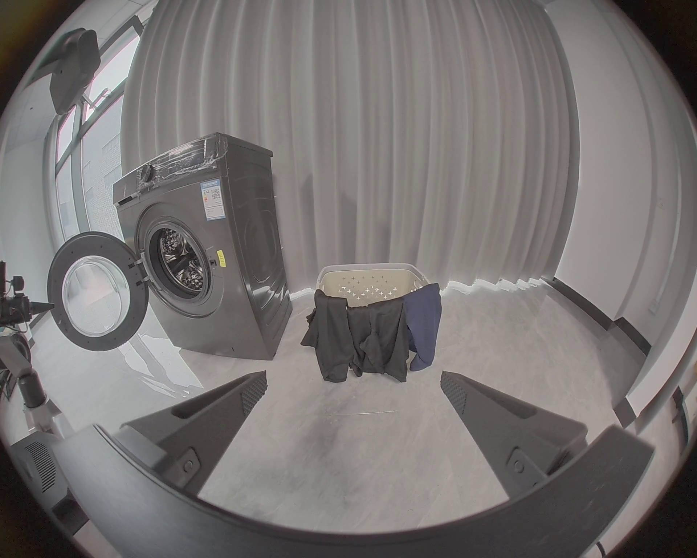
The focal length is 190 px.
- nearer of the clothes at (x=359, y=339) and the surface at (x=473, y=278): The clothes at (x=359, y=339)
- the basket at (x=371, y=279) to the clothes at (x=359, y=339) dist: 28.7 centimeters
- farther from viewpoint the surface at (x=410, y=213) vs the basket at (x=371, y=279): The surface at (x=410, y=213)
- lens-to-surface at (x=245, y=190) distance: 53.2 centimeters
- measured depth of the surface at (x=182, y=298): 59.2 centimeters
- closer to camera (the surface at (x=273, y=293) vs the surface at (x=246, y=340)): The surface at (x=246, y=340)
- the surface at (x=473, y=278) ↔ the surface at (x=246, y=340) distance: 138.4 centimeters
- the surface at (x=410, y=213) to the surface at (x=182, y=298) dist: 117.1 centimeters
